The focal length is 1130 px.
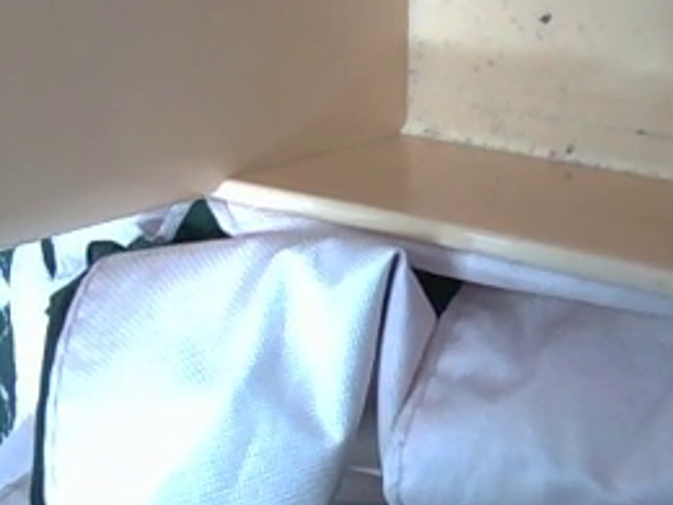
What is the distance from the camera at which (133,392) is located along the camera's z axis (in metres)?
0.13

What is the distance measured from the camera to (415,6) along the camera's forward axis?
0.13m

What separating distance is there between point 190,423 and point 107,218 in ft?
0.10

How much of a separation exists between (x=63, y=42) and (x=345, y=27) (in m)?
0.04

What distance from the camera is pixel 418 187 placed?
0.382 ft

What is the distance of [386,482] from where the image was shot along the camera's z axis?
0.382ft

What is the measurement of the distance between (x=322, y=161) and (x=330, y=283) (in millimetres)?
14

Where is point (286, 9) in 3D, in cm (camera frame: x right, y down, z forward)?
(-0.5, -2.4, 11.9)

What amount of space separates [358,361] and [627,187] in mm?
33

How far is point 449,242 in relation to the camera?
0.10 meters

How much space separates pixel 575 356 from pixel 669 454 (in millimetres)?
14

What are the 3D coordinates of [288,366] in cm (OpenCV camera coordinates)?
(-0.5, 1.2, 12.3)

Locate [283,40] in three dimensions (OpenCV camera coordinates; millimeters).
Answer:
(-5, -21, 119)

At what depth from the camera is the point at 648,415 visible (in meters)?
0.11

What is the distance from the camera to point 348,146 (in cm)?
13.1

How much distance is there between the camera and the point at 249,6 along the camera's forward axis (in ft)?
0.38

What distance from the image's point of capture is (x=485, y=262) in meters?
0.11
